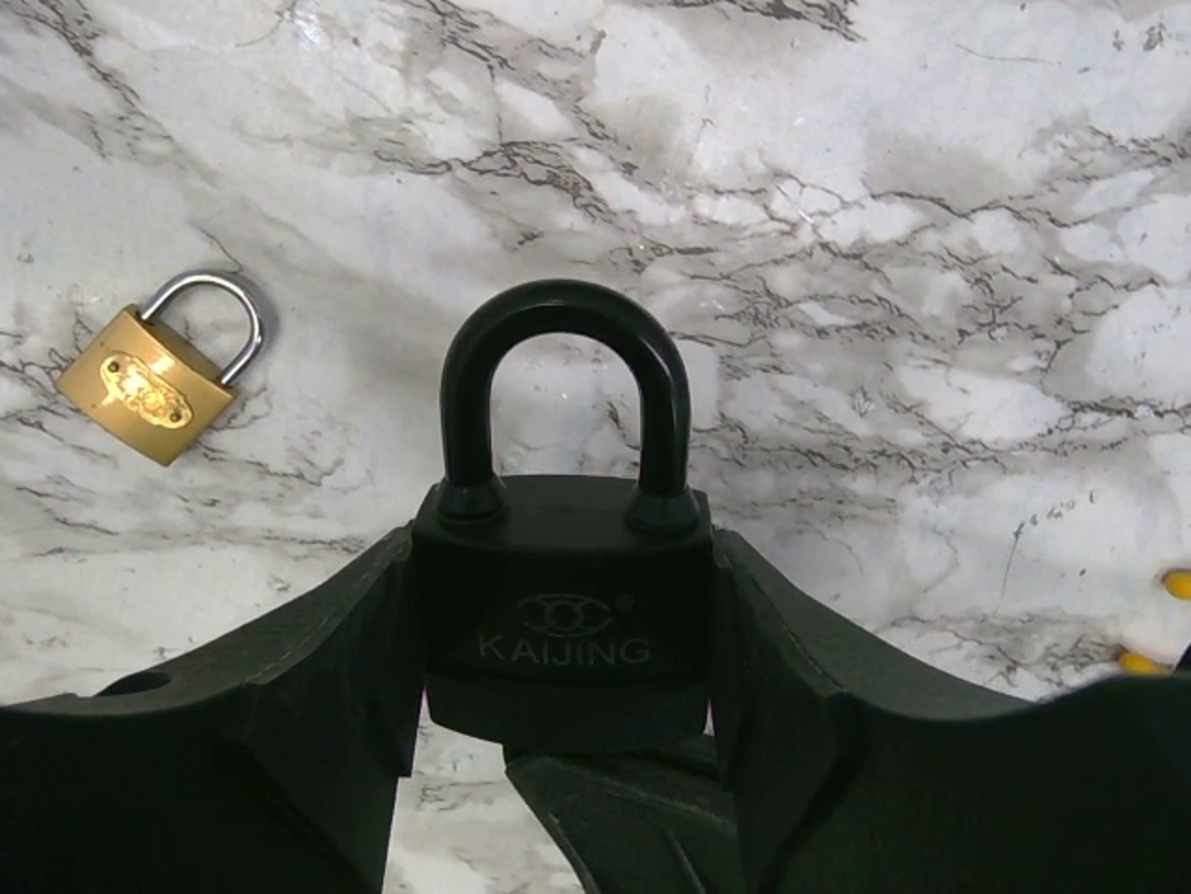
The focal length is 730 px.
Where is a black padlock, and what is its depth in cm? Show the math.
Pixel: (564, 585)
Opposite edges: (417, 516), (708, 516)
Size in the image = 708 − 417 = 291 px
Actual size ≈ 5.2 cm
Depth = focal length × actual size ÷ size in the image = 730 × 5.2 ÷ 291 = 13.0 cm
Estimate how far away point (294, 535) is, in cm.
24.1
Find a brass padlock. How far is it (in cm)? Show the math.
Pixel: (138, 380)
Opposite edges: (108, 429), (242, 285)
Size in the image = √((242 − 108)² + (429 − 285)²) = 197 px
Actual size ≈ 5.7 cm
Depth = focal length × actual size ÷ size in the image = 730 × 5.7 ÷ 197 = 21.1 cm
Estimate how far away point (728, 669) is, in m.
0.116
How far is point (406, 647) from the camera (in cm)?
12.0
